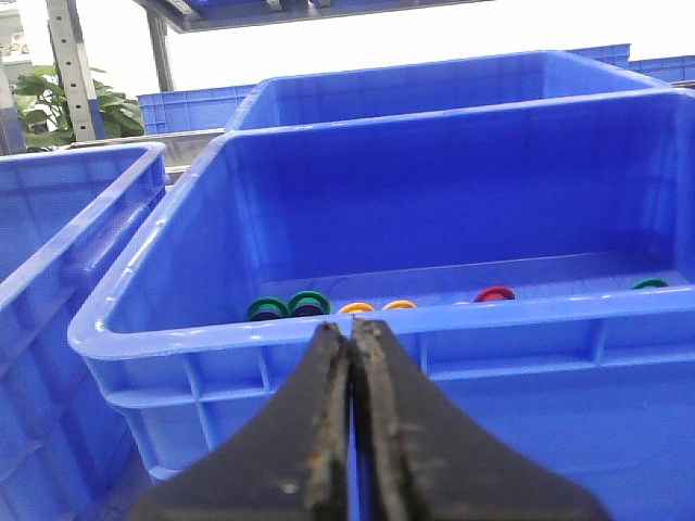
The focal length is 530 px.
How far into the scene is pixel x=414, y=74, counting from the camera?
0.747 m
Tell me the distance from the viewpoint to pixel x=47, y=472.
0.278 m
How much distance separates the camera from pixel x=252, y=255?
0.513 m
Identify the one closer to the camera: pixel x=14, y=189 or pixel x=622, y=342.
pixel x=622, y=342
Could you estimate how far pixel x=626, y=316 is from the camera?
0.206 m
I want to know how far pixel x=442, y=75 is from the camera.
0.747 m
